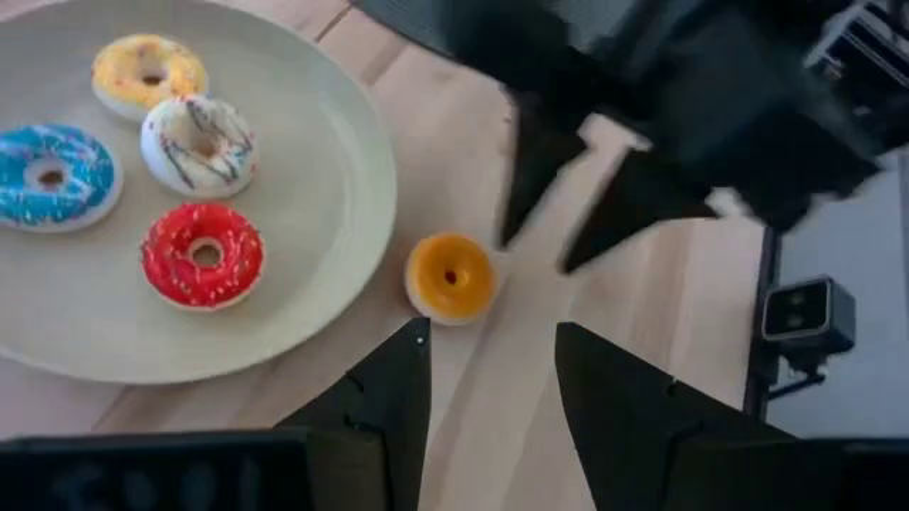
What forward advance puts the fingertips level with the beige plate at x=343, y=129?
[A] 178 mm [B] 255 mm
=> [A] 178 mm
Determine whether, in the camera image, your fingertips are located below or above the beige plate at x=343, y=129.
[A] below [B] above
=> [A] below
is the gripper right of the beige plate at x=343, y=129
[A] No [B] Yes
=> [B] Yes
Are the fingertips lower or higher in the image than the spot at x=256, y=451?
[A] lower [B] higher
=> [B] higher
